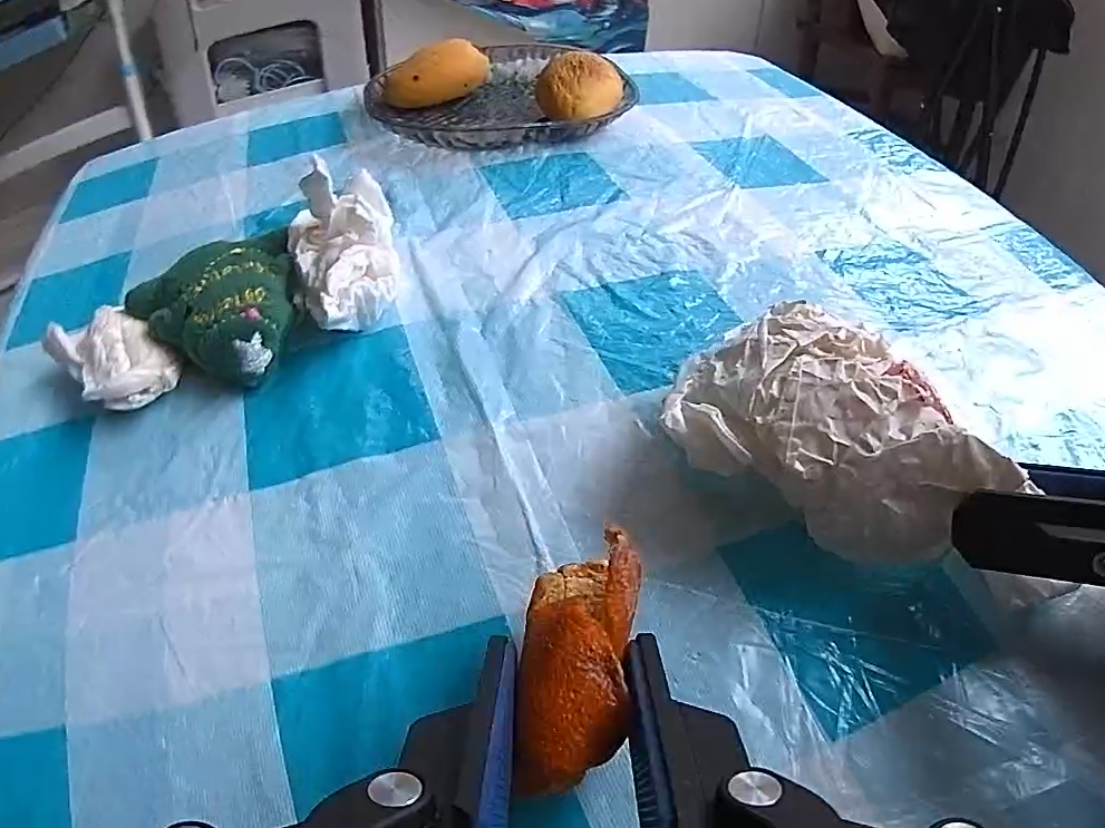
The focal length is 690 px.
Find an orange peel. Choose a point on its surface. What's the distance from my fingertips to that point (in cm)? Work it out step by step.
Where the fingertips would meet: at (561, 662), depth ≈ 13.1 cm
Orange peel: at (582, 620), depth ≈ 11.6 cm
Ahead = object depth − fingertip depth = 11.6 − 13.1 = -1.5 cm
Right of the fingertips ≈ 0.4 cm
Down from the fingertips ≈ -1.1 cm
Distance = √(ahead² + right² + down²) = √((-1.5)² + 0.4² + (-1.1)²) = 1.9 cm
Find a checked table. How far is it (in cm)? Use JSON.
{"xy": [335, 408], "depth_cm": 18.8}
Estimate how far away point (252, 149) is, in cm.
31.0
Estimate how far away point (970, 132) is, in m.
1.02
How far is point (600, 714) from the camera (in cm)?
10.7
